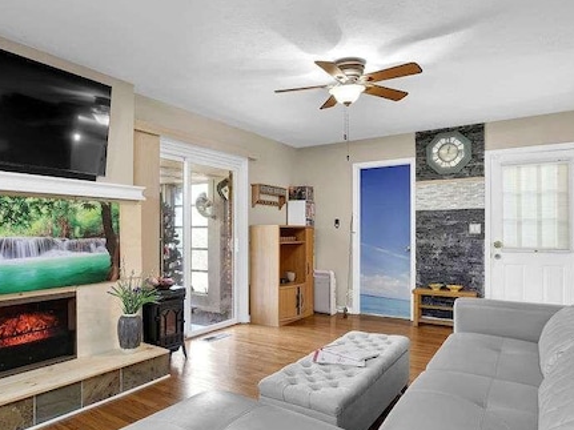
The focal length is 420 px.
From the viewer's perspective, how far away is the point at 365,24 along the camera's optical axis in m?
2.70

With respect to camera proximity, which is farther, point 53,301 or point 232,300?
point 232,300

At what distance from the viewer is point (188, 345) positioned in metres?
4.25

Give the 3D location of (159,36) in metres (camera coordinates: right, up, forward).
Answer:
(-0.86, 1.19, 2.75)

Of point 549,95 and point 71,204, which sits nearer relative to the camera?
point 71,204

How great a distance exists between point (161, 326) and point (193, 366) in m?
0.45

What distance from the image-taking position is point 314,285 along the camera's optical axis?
6155mm

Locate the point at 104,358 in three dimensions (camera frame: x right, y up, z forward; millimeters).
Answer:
(-1374, -1082, 2994)

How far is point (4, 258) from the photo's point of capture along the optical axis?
8.45ft

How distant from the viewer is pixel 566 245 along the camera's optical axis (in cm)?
497

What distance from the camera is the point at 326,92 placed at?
4023 mm

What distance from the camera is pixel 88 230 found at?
10.3 feet

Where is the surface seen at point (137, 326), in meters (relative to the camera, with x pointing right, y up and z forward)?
(-1.18, -0.89, 3.19)

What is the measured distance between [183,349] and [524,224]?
4088mm

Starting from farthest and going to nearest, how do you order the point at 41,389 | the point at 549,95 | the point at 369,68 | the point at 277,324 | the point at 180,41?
the point at 277,324 → the point at 549,95 → the point at 369,68 → the point at 180,41 → the point at 41,389

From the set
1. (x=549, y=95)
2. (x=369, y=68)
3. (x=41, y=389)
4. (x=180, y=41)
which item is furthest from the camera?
(x=549, y=95)

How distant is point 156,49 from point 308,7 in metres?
1.16

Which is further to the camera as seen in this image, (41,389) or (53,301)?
(53,301)

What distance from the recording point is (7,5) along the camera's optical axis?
229cm

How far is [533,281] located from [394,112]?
2.51 m

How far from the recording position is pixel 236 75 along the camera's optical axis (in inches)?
137

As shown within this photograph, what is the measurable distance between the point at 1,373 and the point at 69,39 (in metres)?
2.28

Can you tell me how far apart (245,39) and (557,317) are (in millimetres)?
2496
